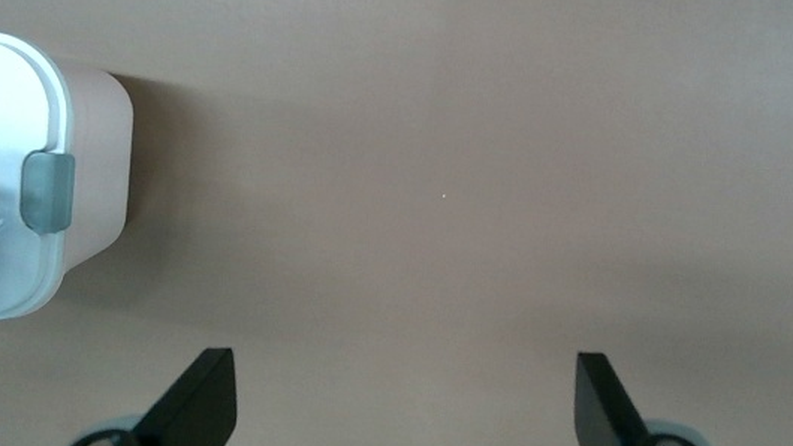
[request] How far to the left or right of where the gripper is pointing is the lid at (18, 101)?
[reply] The left/right displacement of the lid relative to the tool tip is 318 millimeters to the left.
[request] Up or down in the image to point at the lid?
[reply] In my own camera frame, to point at the lid I have to go up.
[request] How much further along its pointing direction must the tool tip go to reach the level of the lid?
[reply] Along the tool axis, the lid sits beyond the tool tip by 290 millimeters.
